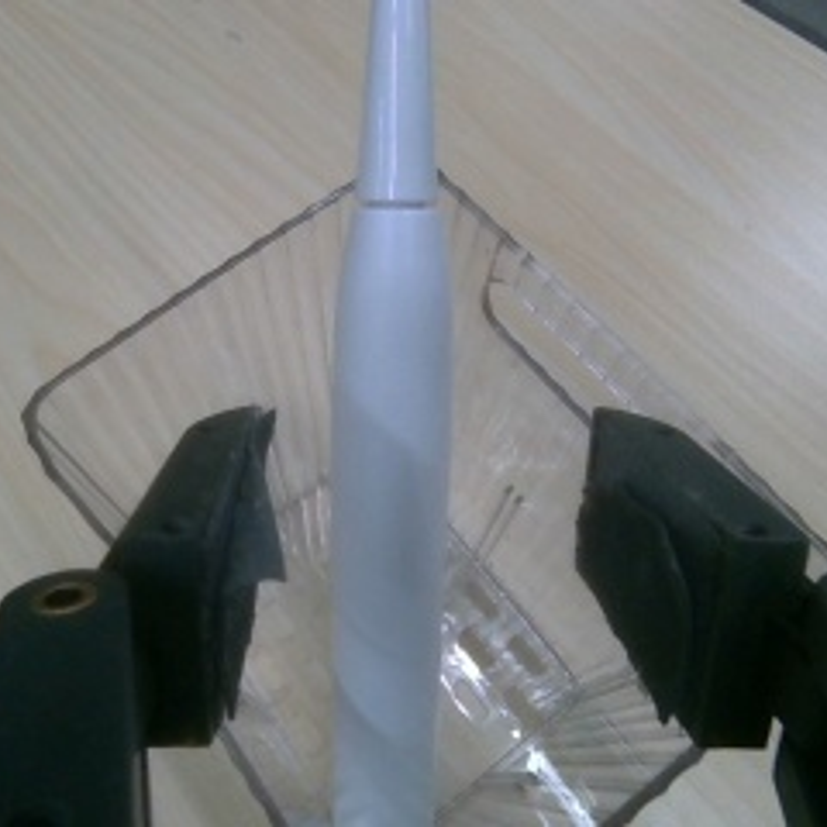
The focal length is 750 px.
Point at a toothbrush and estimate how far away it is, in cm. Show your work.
Location: (391, 349)
Edge pixels: (335, 413), (449, 413)
Size in pixels = 449 − 335 = 114 px
Real size ≈ 2.1 cm
Distance = focal length × real size / size in pixels = 750 × 2.1 / 114 = 13.8 cm
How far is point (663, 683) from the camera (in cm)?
8.2
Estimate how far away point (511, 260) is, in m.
0.142
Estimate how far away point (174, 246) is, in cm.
28.3
